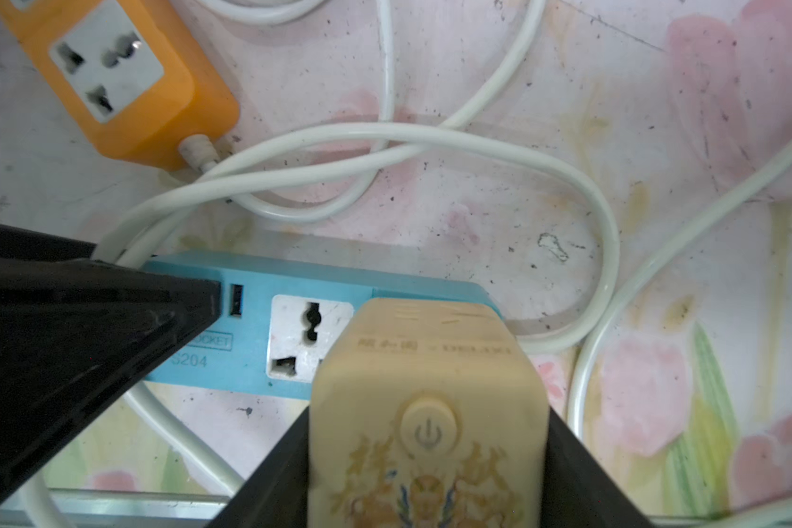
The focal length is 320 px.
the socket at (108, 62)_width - 3.4 centimeters
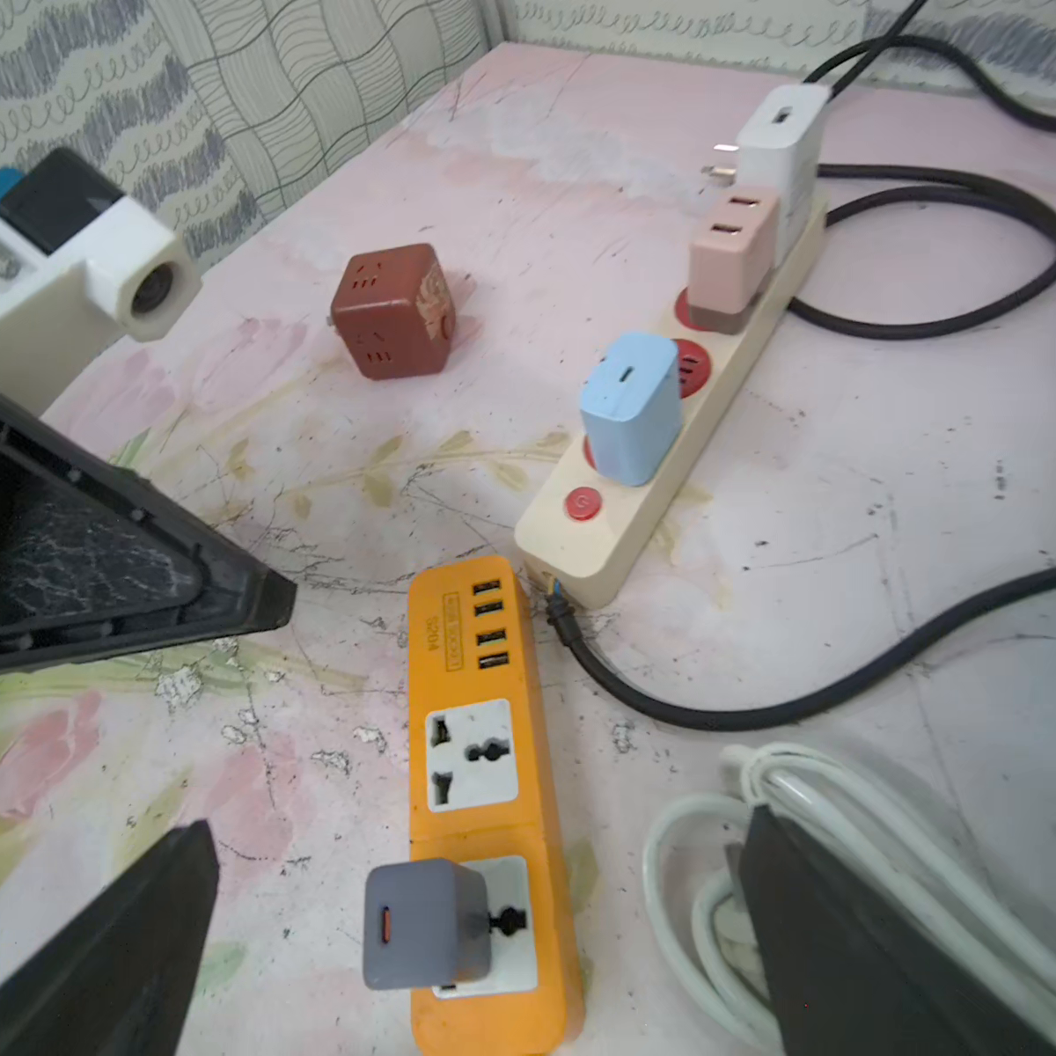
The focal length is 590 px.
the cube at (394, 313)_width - 7.5 centimeters
